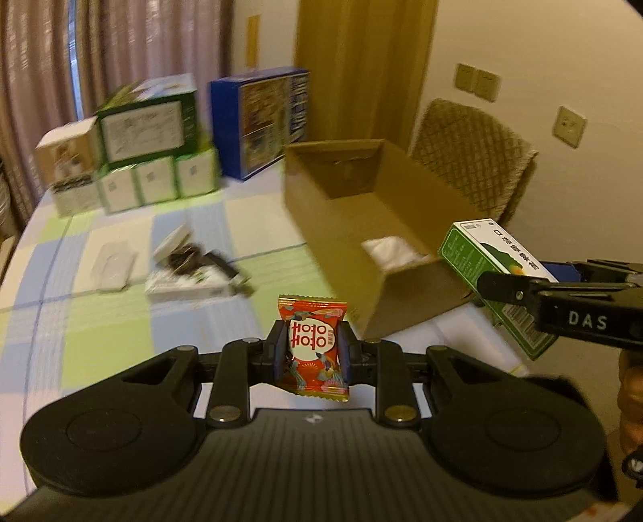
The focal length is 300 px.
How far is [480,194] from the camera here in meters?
0.776

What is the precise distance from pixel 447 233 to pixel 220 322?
300 millimetres

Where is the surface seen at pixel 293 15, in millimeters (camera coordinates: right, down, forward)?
(-59, -658, 630)

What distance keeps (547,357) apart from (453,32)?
3.626ft

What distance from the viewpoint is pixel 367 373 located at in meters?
0.100

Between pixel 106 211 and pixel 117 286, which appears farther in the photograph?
pixel 106 211

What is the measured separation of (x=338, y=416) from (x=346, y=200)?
1.906ft

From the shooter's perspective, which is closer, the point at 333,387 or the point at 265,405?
the point at 333,387

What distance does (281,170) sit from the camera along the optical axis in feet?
2.312

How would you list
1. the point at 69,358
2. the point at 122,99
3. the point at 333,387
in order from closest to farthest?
the point at 333,387 < the point at 69,358 < the point at 122,99

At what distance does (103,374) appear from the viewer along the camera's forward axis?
288mm

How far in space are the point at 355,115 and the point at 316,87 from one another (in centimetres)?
17.6

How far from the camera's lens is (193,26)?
106.8 cm

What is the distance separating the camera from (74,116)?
3.287 ft

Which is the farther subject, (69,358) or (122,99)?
(122,99)

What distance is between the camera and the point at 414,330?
39.1 centimetres

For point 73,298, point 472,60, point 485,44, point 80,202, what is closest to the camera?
point 73,298

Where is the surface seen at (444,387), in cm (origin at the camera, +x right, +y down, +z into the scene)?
(3.6, 3.7, 7.2)

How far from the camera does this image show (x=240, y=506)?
3.5 centimetres

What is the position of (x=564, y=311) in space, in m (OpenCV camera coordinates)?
(0.121, 0.028, 0.106)

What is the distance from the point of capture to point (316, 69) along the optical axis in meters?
0.738

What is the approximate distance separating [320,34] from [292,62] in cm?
11.6

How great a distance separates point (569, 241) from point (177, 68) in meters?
1.748
